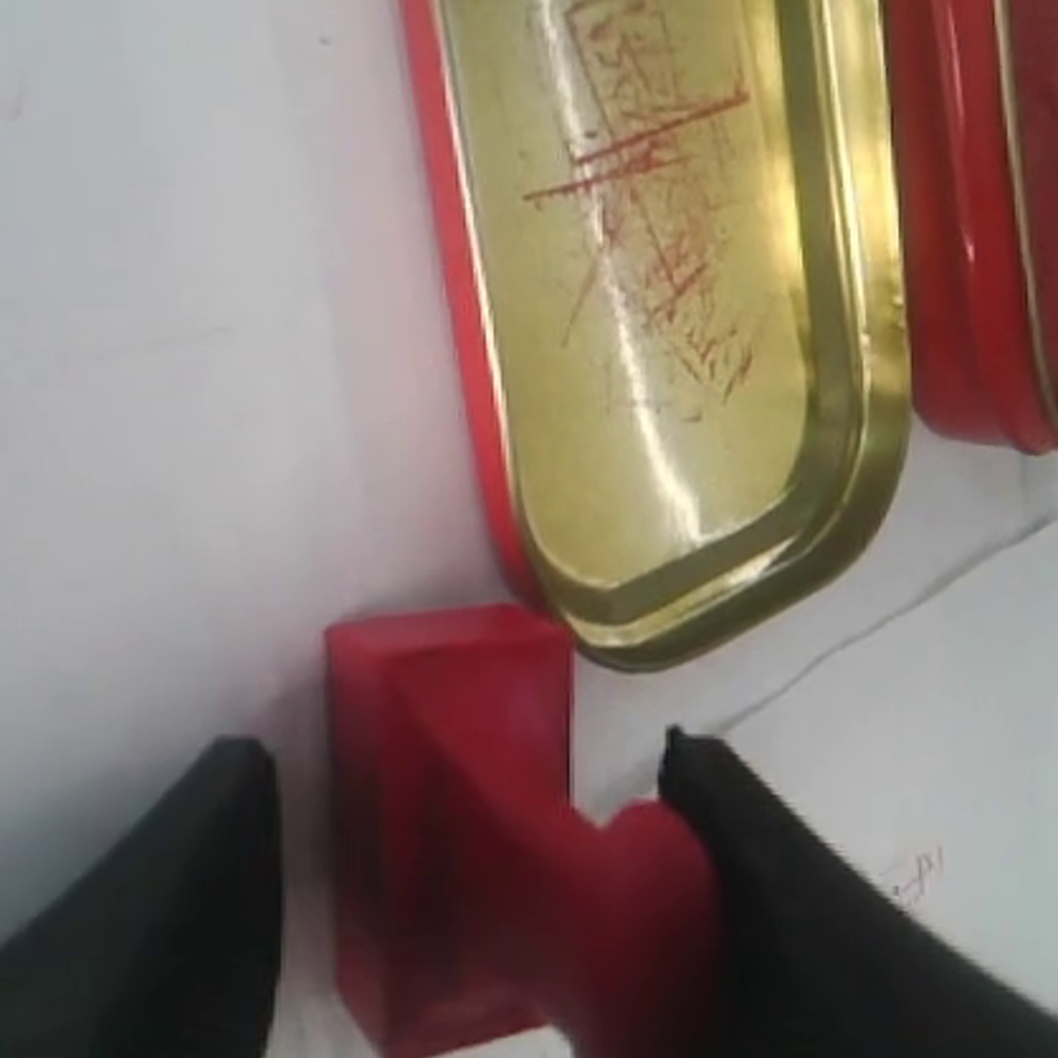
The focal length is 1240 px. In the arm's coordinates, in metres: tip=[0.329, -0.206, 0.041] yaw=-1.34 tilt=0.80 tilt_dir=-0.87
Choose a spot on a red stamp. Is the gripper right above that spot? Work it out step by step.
Red stamp: pixel (431, 894)
Where the gripper would land: (390, 803)
Gap right in the image ≈ -0.004 m
Gap up in the image ≈ -0.005 m
Image right, in the arm's axes = (cos(yaw), sin(yaw)) = (cos(-1.34), sin(-1.34)) = (0.229, -0.973)
Image up, in the arm's axes = (-sin(yaw), cos(yaw)) = (0.973, 0.229)
Move = gap right × image right + gap up × image up = -0.004 × (0.229, -0.973) + (-0.005) × (0.973, 0.229) = (-0.006, 0.003) m
Goal = tip + move = (0.329, -0.206) + (-0.006, 0.003) = (0.323, -0.203) m
Distance to move = √((-0.006)² + 0.003²) = 0.007 m
Lined up (within 0.02 m)? 0.007 < 0.02, so yes
